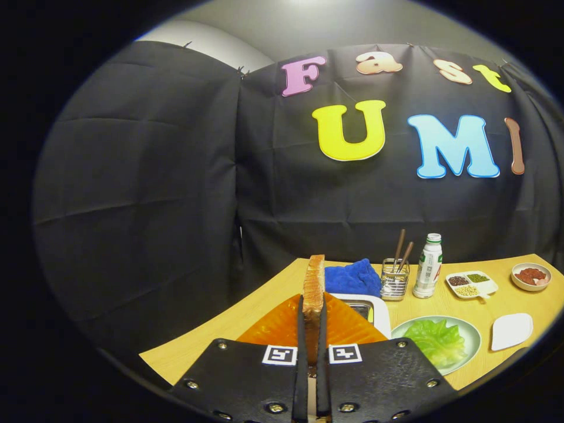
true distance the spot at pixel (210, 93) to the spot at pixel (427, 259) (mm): 1266
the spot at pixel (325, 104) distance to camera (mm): 744
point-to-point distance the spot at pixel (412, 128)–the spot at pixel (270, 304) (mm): 855
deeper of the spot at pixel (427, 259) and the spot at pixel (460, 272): spot at pixel (460, 272)
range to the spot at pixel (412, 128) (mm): 556
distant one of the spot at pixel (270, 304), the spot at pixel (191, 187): spot at pixel (191, 187)
